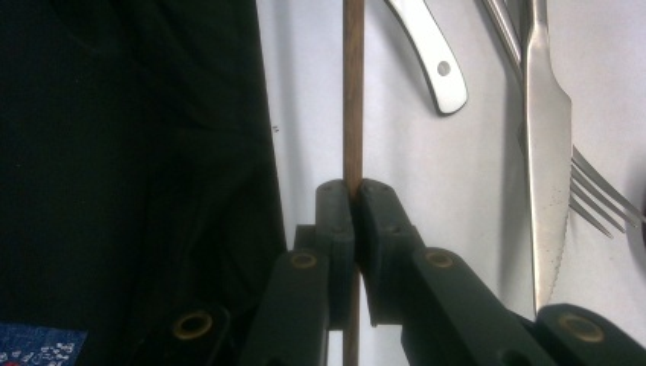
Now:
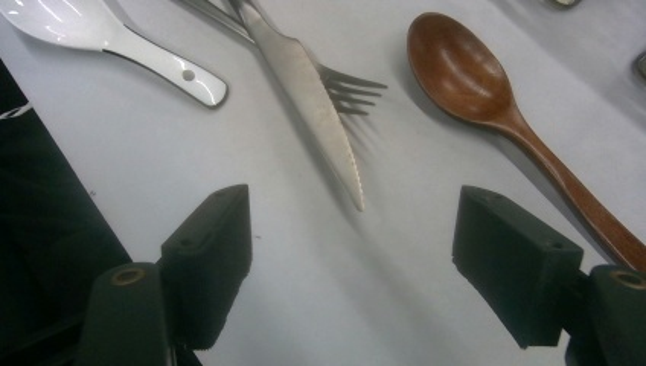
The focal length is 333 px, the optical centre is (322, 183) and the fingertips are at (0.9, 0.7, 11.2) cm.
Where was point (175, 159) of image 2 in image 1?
[376, 144]
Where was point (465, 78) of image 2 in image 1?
out of view
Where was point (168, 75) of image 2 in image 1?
[426, 58]
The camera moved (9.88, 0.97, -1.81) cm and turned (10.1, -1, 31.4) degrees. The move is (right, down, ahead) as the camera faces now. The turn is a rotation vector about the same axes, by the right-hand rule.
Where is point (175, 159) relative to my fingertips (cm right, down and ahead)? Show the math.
Match in image 1: (376, 144)
Lens distortion: small
Without the rotation = (376, 144) rotated by (-10.1, 1, -31.4) degrees = (369, 176)
Shift in x = 369 - 175 = 194 px
Pixels from centre = 369 - 322 = 47 px
Depth = (focal length * move right - pixels from centre * move ahead) / shift = (333 * 9.88 - 47 * (-1.81)) / 194 = (3290.04 - (-85.07)) / 194 = 3375.11 / 194 = 17.4 cm
Right of the camera = (x - centre x) * depth / focal length = (175 - 322) * 17.4 / 333 = -7.7 cm
Down from the camera = (y - centre y) * depth / focal length = (159 - 183) * 17.4 / 333 = -1.3 cm
From the fingertips = (right, down, depth) - fingertips = (-7.7, -1.3, 17.4) - (0.9, 0.7, 11.2) = (-8.6, -2.0, 6.2) cm
Would the fingertips close on that exact spot? no
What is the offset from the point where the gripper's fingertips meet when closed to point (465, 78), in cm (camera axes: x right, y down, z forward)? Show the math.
Match in image 1: out of view, so can't triangulate
Estimated depth ≈ 16.3 cm
Right of the camera = (x - centre x) * depth / focal length = (465 - 322) * 16.3 / 333 = 7.0 cm
Down from the camera = (y - centre y) * depth / focal length = (78 - 183) * 16.3 / 333 = -5.1 cm
From the fingertips = (right, down, depth) - fingertips = (7.0, -5.1, 16.3) - (0.9, 0.7, 11.2) = (6.1, -5.8, 5.1) cm
Would the fingertips close on that exact spot? no
